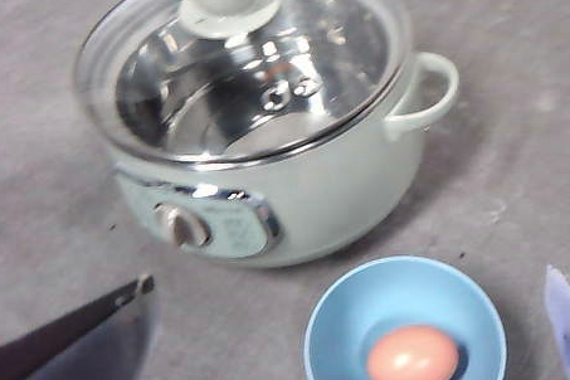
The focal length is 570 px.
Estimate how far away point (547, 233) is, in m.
0.44
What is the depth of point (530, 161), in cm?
49.0
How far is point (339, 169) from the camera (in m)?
0.37
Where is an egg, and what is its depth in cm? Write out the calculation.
Location: (413, 361)
Endpoints: (368, 361), (458, 361)
Apparent span = 458 - 368 = 90 px
True span ≈ 5.7 cm
Depth = focal length * true span / apparent span = 570 * 5.7 / 90 = 36.1 cm
